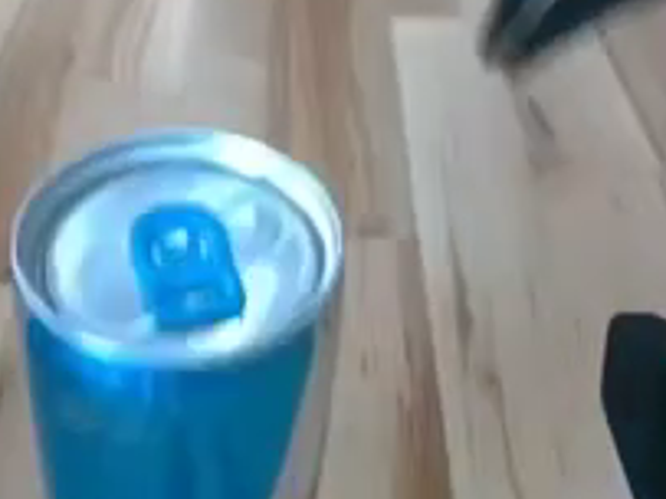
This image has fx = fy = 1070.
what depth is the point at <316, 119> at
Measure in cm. The depth is 41.2 cm.
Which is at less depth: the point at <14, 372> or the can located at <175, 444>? It looks like the can located at <175, 444> is nearer.
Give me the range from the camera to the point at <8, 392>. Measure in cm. Depth: 30.4 cm.
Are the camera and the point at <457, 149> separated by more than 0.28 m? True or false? true
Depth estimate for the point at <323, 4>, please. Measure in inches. Approximately 18.7 in.
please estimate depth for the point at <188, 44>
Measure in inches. Depth: 17.5 in.
